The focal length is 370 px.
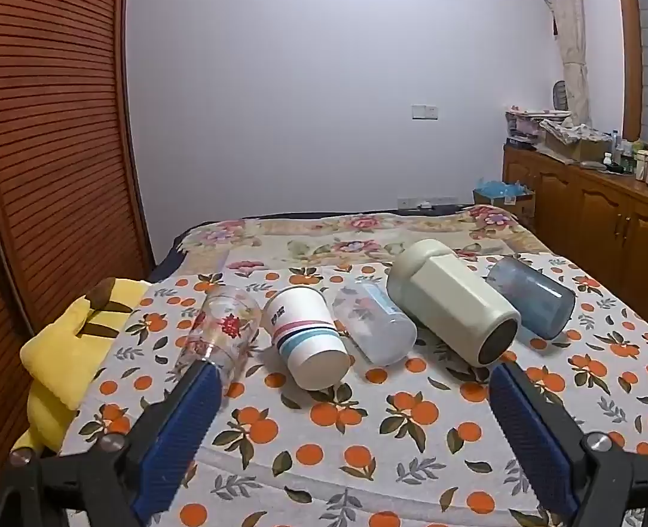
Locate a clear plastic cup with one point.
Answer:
[375, 325]

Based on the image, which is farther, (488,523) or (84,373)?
(84,373)

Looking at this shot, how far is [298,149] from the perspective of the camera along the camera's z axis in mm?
2175

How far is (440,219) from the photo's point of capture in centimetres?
149.8

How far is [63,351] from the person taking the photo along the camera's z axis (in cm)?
46.2

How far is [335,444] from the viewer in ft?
0.862

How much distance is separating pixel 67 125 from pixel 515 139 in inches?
94.20

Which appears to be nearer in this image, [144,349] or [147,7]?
[144,349]

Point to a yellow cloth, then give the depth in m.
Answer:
(61, 346), 0.468 m

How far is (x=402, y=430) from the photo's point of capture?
0.889 feet

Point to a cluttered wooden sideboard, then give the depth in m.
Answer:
[629, 203], 1.161 m

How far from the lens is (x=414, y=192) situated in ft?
7.676

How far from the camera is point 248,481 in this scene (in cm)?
23.1

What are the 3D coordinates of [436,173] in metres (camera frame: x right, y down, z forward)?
(0.736, -0.599, 2.289)

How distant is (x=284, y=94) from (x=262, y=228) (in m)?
1.036

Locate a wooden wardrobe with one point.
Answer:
(1, 137)

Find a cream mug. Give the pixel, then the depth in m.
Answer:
(455, 307), 0.323 m

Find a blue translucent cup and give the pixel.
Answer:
(533, 295)

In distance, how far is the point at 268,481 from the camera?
0.231 m

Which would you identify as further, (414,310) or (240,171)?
(240,171)

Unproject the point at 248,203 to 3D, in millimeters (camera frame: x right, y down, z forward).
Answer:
(-482, -380, 2294)

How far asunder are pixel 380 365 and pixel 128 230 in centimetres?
114.9

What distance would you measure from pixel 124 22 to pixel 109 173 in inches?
23.05
